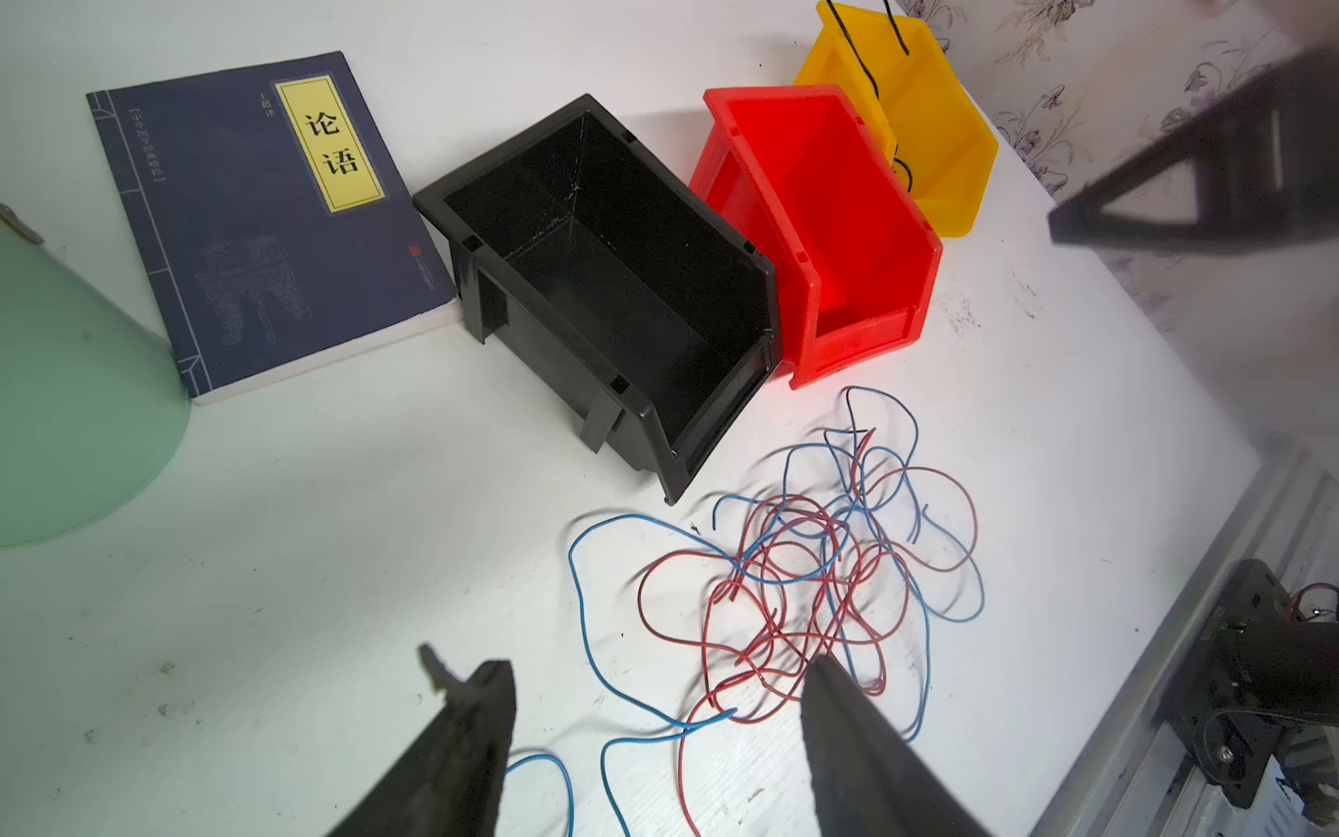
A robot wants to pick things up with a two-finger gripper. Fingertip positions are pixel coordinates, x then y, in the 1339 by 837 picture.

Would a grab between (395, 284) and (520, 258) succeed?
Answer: Yes

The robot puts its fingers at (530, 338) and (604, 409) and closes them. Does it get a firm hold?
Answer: No

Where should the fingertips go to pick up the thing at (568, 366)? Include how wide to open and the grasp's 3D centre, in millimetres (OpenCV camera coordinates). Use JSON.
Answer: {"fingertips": [[531, 408], [599, 341]], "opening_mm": 49, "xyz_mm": [-46, -18, 232]}

